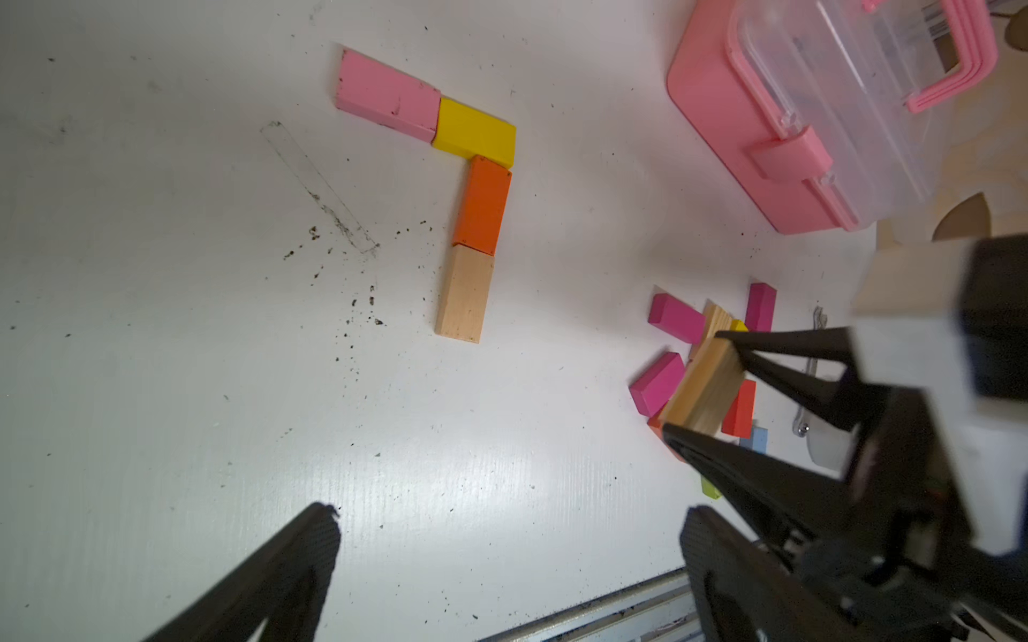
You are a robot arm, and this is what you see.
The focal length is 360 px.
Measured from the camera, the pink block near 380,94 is 0.219 m away.
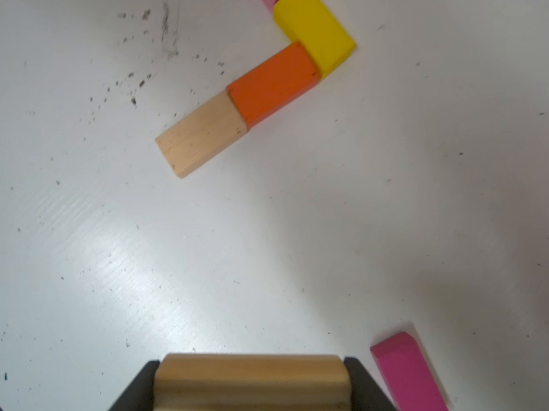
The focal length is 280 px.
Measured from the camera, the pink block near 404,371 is 0.191 m away.
